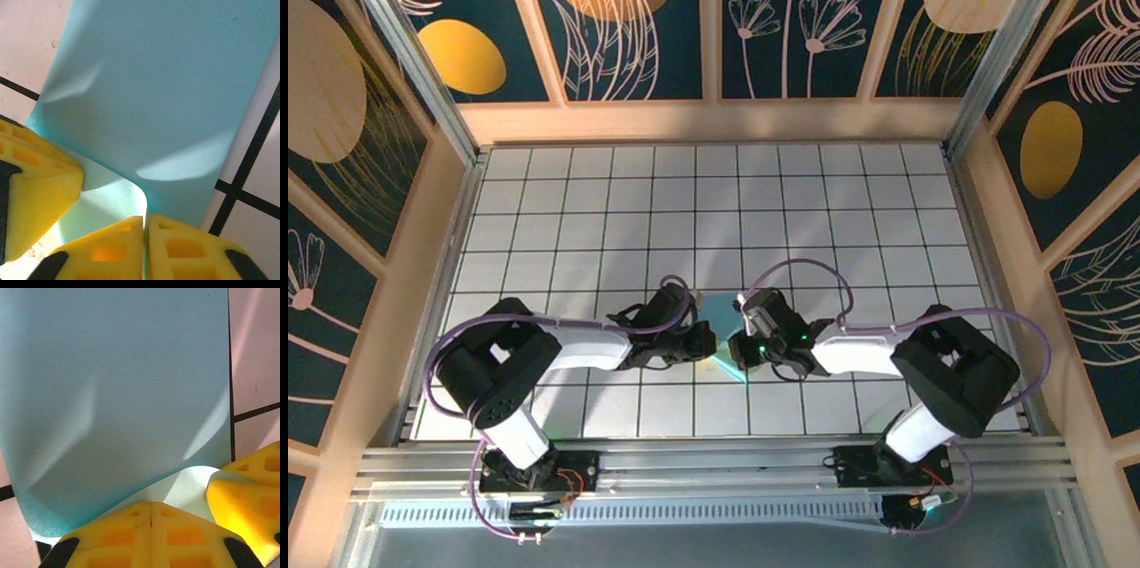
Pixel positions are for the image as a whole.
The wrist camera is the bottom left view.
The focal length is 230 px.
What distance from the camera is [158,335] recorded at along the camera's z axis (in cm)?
9.0

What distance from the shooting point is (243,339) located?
12.1cm

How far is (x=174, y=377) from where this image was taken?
9.7cm

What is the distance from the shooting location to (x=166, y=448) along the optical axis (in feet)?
0.322

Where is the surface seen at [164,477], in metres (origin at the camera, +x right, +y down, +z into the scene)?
(0.010, 0.021, 0.099)

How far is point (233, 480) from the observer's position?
104 millimetres

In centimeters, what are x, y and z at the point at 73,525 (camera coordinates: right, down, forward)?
(-2.3, 3.3, 7.8)

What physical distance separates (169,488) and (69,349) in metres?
0.068

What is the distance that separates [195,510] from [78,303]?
99 mm

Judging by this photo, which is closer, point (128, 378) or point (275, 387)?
point (128, 378)

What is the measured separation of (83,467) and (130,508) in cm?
2.3

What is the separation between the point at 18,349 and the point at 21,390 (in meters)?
0.011

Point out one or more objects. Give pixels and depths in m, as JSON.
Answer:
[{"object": "sheet", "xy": [116, 393], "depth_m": 0.082}]

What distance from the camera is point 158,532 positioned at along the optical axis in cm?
6.7

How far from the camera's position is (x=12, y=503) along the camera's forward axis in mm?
66

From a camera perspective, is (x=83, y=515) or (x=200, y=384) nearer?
(x=83, y=515)

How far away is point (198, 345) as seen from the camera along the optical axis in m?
0.102

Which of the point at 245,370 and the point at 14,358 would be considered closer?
the point at 14,358
